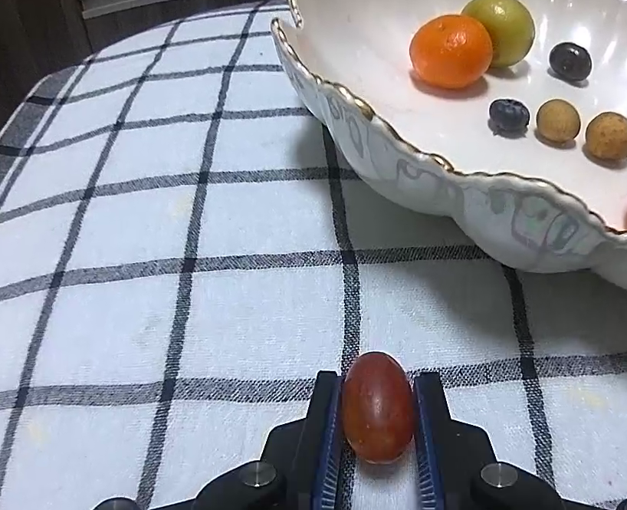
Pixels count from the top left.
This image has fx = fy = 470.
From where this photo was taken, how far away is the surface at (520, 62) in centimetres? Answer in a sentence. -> The surface at (520, 62) lies at roughly 26.5 centimetres from the camera.
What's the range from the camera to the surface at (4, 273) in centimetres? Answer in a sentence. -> The image puts the surface at (4, 273) at a depth of 18.2 centimetres.
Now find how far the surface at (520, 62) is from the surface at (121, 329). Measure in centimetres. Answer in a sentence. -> Taking depth into account, the surface at (121, 329) and the surface at (520, 62) are 27.2 centimetres apart.
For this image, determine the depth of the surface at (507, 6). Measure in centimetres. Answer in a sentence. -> From where the picture was taken, the surface at (507, 6) is about 23.0 centimetres away.
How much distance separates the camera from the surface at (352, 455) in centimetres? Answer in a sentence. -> Looking through the camera, the surface at (352, 455) is about 13.1 centimetres away.
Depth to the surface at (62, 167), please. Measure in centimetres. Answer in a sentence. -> Measured from the camera, the surface at (62, 167) is 22.8 centimetres away.
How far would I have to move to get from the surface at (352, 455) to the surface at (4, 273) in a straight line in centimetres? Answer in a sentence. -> The segment joining the surface at (352, 455) and the surface at (4, 273) has a length of 16.9 centimetres.
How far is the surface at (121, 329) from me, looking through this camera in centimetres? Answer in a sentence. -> The image puts the surface at (121, 329) at a depth of 16.3 centimetres.
